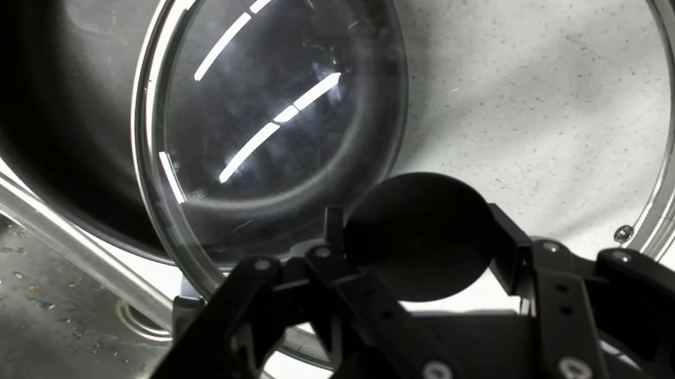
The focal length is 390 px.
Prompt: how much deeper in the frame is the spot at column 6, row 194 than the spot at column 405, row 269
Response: 21 cm

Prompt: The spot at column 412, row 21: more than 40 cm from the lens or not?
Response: no

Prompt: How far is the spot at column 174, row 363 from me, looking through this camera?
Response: 8 cm

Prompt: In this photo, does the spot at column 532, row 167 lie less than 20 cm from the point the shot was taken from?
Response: no

